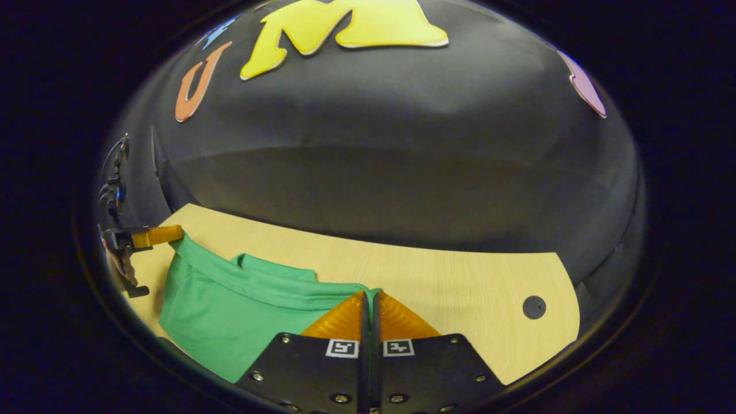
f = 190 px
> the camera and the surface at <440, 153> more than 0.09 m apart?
Yes.
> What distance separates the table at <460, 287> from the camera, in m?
Roughly 0.217 m.
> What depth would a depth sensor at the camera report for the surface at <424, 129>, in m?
Roughly 0.190 m.
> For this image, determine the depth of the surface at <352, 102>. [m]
Roughly 0.187 m.
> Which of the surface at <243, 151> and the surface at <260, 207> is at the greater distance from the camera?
The surface at <260, 207>.
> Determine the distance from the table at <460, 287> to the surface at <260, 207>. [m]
Roughly 0.396 m.
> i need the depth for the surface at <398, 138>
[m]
Roughly 0.204 m.
